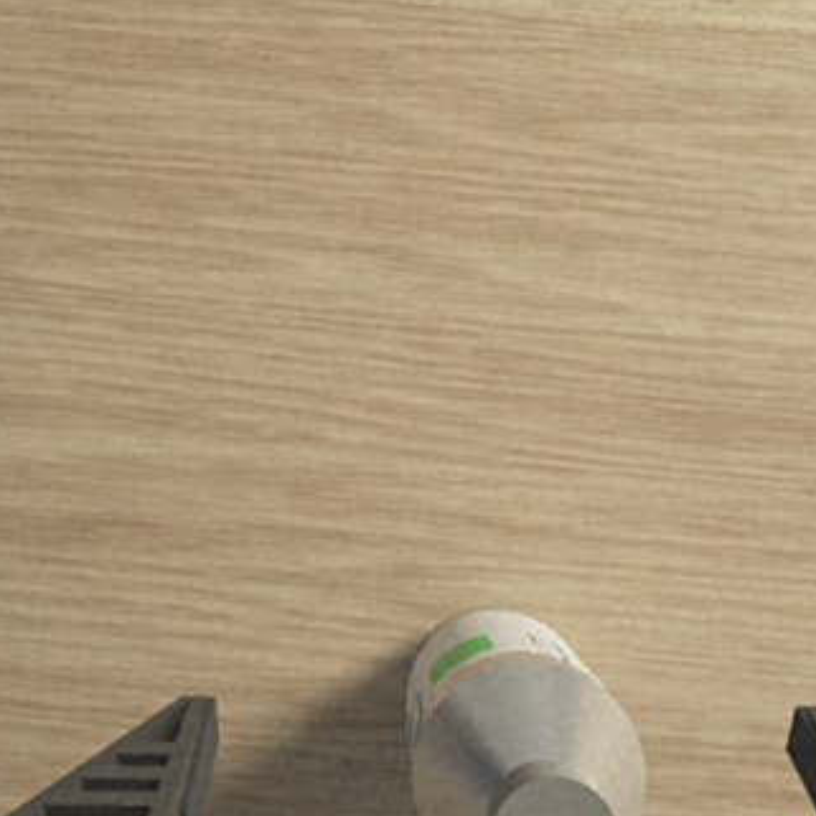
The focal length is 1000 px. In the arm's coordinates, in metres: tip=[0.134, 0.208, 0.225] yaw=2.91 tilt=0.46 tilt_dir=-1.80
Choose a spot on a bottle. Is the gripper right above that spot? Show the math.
Bottle: at (519, 756)
Going straight down, the gripper lands at: (427, 541)
Error right in the picture ≈ 0.019 m
Error up in the picture ≈ -0.043 m
Picture right, in the arm's axes = (cos(yaw), sin(yaw)) = (cos(2.91), sin(2.91)) = (-0.973, 0.230)
Picture up, in the arm's axes = (-sin(yaw), cos(yaw)) = (-0.230, -0.973)
Move = error right × picture right + error up × picture up = 0.019 × (-0.973, 0.230) + (-0.043) × (-0.230, -0.973) = (-0.009, 0.046) m
Target = tip + move = (0.134, 0.208) + (-0.009, 0.046) = (0.125, 0.254) m
Length of the move = √((-0.009)² + 0.046²) = 0.047 m
Lined up (within 0.02 m)? 0.047 ≥ 0.02, so no
